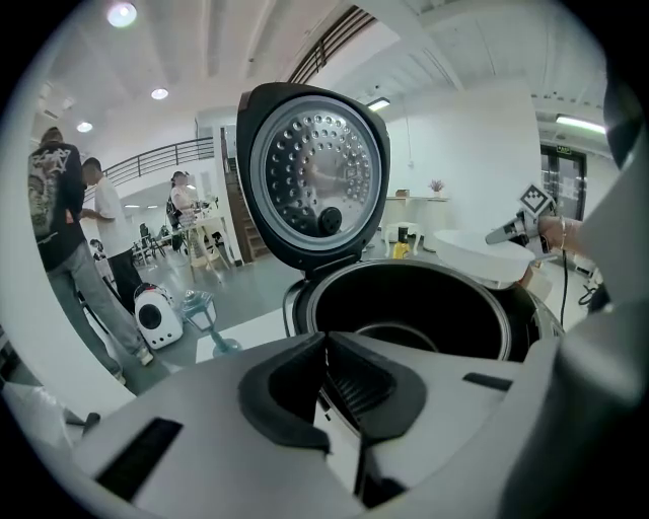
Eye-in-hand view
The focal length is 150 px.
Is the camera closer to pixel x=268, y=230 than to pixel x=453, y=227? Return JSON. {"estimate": true}
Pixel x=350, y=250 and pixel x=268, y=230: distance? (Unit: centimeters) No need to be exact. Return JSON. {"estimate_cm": 16}
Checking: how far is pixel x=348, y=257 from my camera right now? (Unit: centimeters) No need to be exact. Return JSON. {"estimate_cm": 29}
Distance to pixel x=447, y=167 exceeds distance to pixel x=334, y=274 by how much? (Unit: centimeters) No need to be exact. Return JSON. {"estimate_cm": 143}
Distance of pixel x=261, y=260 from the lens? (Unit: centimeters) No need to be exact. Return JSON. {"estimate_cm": 234}
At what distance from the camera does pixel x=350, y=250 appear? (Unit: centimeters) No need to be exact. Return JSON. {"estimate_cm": 28}
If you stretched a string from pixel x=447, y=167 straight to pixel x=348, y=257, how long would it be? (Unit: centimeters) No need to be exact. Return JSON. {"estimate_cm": 255}
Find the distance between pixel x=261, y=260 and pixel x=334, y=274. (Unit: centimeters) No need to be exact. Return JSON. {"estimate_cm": 236}
